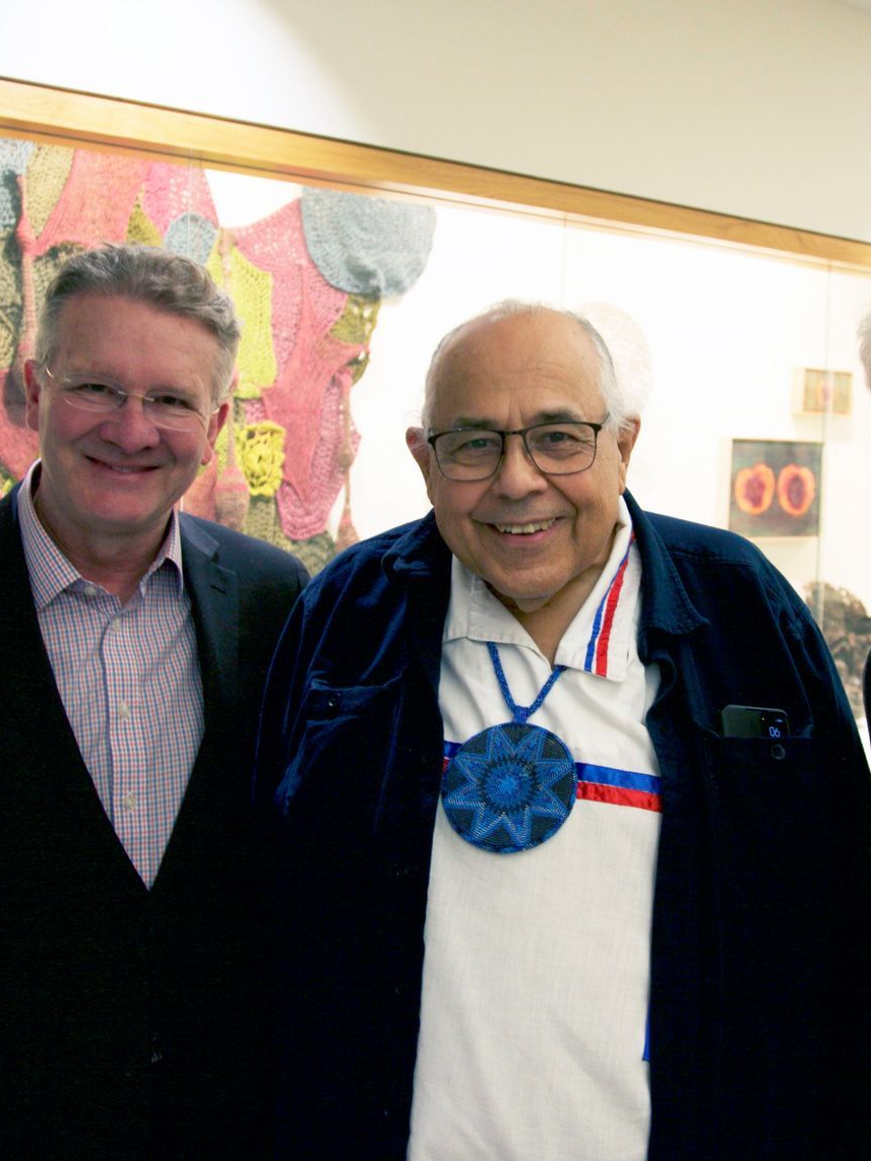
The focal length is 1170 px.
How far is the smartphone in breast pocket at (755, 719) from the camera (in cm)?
154.5
